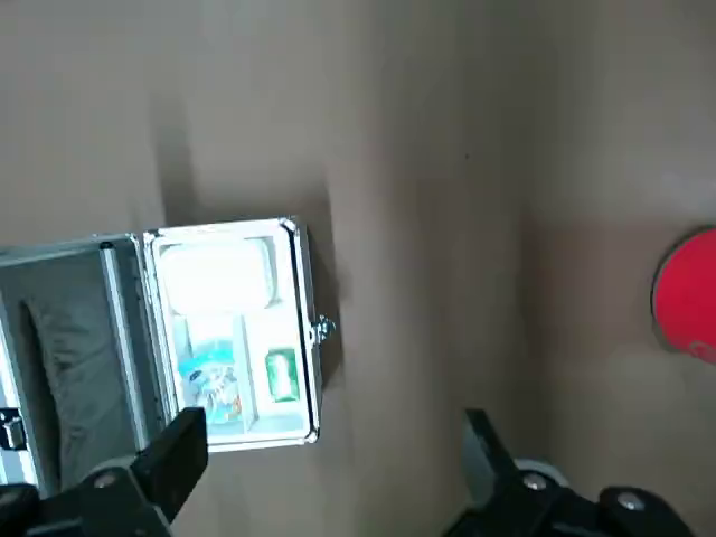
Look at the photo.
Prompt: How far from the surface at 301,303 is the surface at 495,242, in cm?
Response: About 28.1 cm apart.

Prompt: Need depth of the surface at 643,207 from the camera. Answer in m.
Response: Around 0.583 m.

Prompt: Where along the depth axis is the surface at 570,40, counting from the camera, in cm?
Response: 54.4 cm.

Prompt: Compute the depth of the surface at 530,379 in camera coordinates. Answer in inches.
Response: It's about 24.3 in away.

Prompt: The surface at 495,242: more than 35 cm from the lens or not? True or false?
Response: true

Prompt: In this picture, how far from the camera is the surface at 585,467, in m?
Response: Its depth is about 0.644 m.

